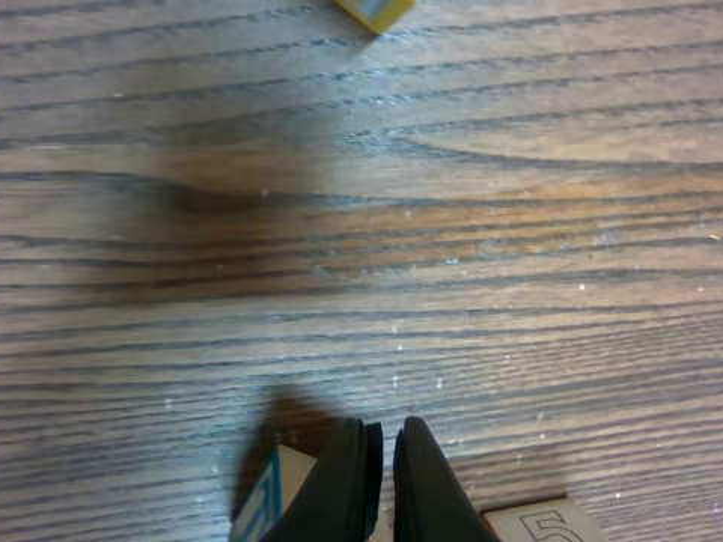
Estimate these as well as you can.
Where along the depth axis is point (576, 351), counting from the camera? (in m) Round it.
Roughly 0.14 m

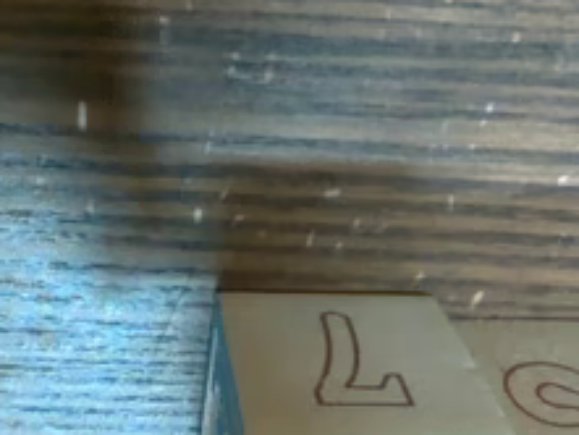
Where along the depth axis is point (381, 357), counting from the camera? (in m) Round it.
Roughly 0.11 m

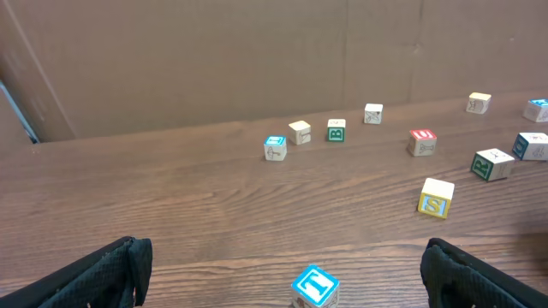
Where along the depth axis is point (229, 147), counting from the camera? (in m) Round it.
Roughly 0.52 m

